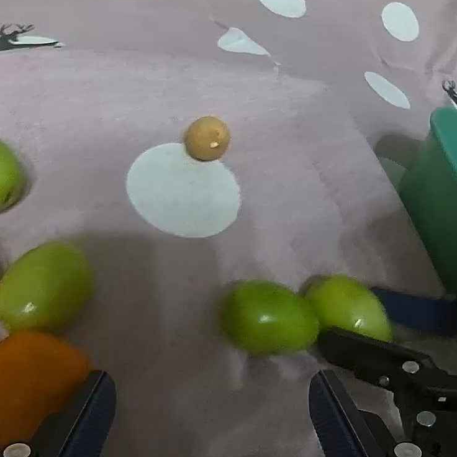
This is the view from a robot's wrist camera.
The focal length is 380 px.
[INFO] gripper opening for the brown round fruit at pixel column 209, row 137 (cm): 2.7
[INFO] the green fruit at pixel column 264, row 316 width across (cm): 4.4
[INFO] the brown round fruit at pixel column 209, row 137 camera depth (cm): 22.0
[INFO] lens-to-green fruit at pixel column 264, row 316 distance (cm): 16.3
